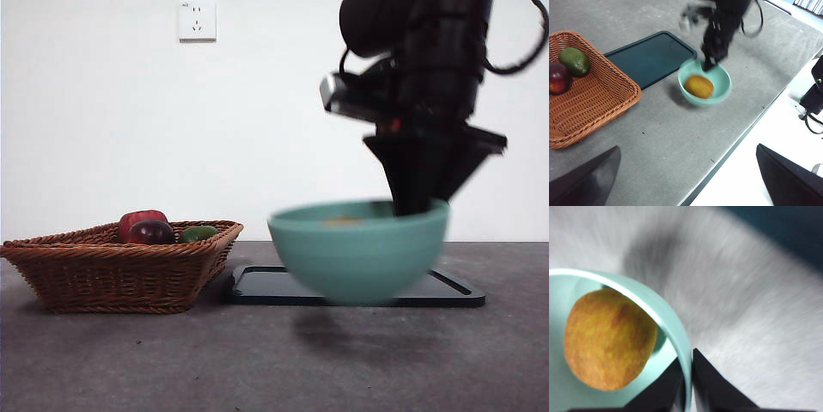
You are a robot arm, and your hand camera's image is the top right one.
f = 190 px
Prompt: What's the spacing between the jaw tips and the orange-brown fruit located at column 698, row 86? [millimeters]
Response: 342

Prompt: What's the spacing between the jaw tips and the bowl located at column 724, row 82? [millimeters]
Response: 374

